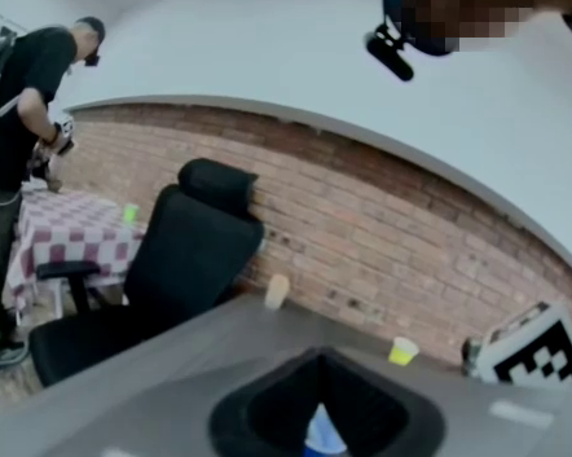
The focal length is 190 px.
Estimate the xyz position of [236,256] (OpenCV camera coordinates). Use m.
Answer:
(-0.162, 0.090, 0.627)

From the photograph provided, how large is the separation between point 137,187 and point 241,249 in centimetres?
84.3

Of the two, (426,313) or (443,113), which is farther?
(426,313)

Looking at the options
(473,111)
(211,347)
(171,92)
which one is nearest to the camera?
(211,347)

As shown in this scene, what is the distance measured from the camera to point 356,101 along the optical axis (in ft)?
1.885

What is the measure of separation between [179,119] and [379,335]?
139.5cm

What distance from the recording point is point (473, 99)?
45.8 cm

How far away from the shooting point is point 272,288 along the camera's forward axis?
59.0 centimetres

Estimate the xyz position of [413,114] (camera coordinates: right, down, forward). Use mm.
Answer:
(399, -389, 520)

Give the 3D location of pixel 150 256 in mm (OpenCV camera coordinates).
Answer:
(-517, 96, 681)

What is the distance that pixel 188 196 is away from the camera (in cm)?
74.1

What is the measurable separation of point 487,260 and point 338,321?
0.646 metres

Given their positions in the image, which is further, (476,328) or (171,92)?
(171,92)

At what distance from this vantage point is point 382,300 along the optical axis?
0.617 m

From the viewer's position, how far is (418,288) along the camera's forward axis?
58.5 cm

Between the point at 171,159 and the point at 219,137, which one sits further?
the point at 171,159

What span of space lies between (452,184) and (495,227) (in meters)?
0.257

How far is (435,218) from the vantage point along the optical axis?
1.942 ft

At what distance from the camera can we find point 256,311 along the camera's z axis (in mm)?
529

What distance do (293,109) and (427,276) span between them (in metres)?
0.772

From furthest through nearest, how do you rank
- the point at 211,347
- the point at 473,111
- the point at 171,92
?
the point at 171,92
the point at 473,111
the point at 211,347

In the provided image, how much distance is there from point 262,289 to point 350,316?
34.7 cm

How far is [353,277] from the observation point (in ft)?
2.146
